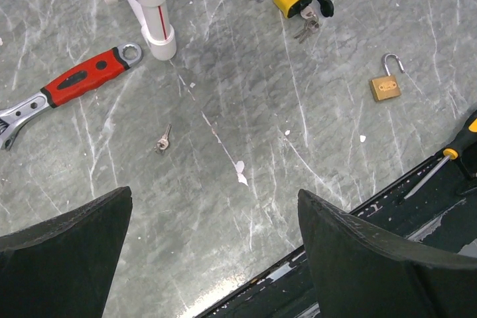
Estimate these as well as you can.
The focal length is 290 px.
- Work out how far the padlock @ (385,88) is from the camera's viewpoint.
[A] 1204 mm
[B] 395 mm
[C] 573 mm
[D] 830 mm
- [B] 395 mm
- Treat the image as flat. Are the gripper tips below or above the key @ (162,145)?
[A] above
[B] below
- [B] below
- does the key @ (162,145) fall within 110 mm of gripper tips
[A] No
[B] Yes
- [A] No
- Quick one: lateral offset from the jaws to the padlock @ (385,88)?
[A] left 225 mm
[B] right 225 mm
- [B] right 225 mm
